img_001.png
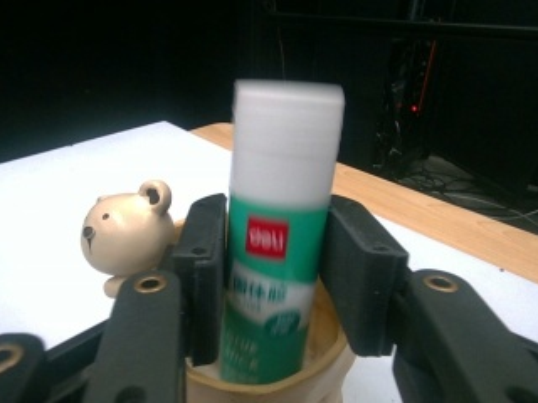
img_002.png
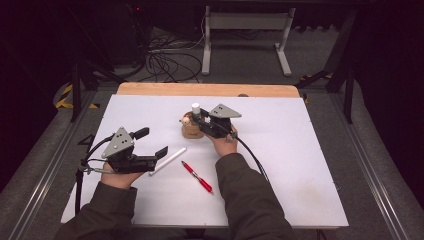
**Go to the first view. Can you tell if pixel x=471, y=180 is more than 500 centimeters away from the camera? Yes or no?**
No.

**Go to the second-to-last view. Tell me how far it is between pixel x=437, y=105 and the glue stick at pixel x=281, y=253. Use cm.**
199.6 centimeters.

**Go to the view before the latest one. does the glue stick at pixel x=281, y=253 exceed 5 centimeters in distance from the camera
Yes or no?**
Yes.

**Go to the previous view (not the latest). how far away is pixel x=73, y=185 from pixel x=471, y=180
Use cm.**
198.2 centimeters.

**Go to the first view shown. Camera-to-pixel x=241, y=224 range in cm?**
8.5 centimeters.

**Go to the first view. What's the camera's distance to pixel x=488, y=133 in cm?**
160.2 centimeters.

